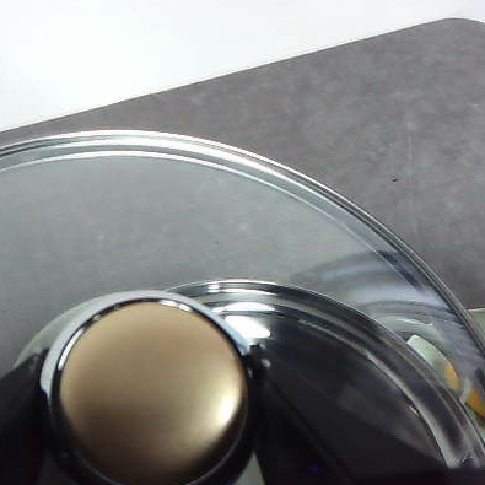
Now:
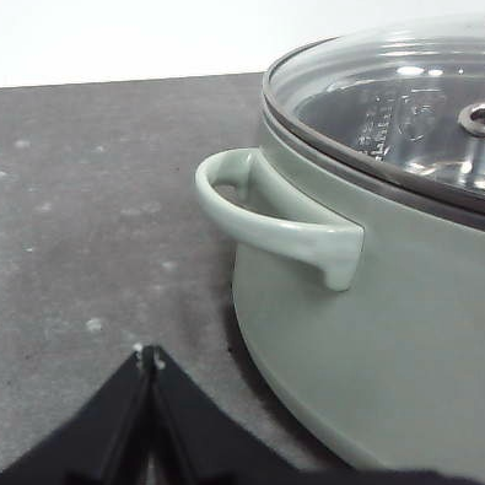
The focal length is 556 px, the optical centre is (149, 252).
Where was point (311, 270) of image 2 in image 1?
out of view
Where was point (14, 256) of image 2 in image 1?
out of view
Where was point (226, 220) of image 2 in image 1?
out of view
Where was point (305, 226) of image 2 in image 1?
out of view
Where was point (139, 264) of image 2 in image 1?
out of view
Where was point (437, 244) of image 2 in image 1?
out of view
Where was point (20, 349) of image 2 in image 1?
out of view
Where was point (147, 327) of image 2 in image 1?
out of view
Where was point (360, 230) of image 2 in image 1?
out of view
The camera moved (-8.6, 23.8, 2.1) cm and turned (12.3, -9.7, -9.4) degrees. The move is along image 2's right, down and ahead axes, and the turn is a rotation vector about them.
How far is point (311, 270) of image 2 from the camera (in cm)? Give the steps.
Match in image 1: out of view, so can't triangulate
Depth ~ 20.4 cm
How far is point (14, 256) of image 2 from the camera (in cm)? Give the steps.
Match in image 1: out of view, so can't triangulate
Depth ~ 38.8 cm
